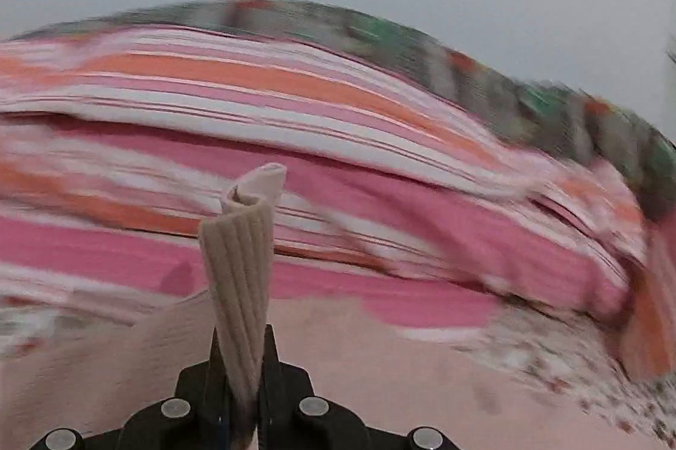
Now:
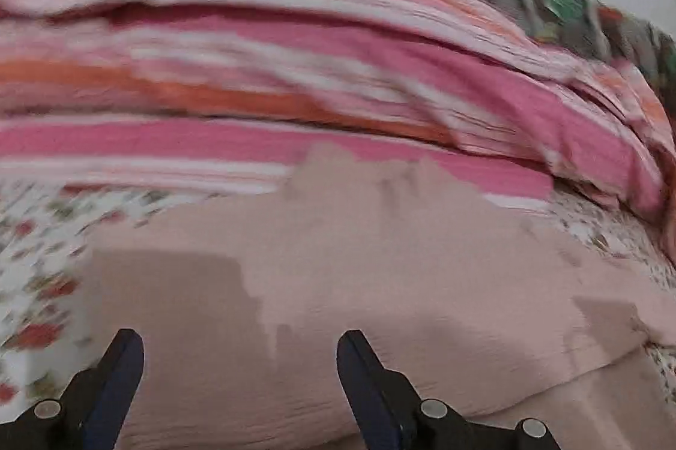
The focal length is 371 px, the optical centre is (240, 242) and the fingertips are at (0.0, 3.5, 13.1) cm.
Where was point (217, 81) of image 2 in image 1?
[144, 204]
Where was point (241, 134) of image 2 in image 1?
[168, 256]
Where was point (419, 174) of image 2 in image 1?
[334, 316]
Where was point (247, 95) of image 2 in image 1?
[173, 218]
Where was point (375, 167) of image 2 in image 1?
[288, 308]
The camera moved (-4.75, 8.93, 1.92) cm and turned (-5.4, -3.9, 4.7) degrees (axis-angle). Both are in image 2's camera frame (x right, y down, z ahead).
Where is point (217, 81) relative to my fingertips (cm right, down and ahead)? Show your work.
In image 1: (144, 204)
Lens distortion: too large to triangulate
Depth ~ 32.5 cm
Right of the camera ~ -2.2 cm
Down from the camera ~ -15.1 cm
From the fingertips = (right, down, depth) - fingertips = (-2.2, -15.1, 32.5) - (0.0, 3.5, 13.1) = (-2.2, -18.6, 19.4) cm
Between the fingers? no
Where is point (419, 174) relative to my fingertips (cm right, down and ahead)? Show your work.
In image 1: (334, 316)
Lens distortion: too large to triangulate
Depth ~ 29.6 cm
Right of the camera ~ 15.8 cm
Down from the camera ~ -6.0 cm
From the fingertips = (right, down, depth) - fingertips = (15.8, -6.0, 29.6) - (0.0, 3.5, 13.1) = (15.8, -9.5, 16.5) cm
Between the fingers? no
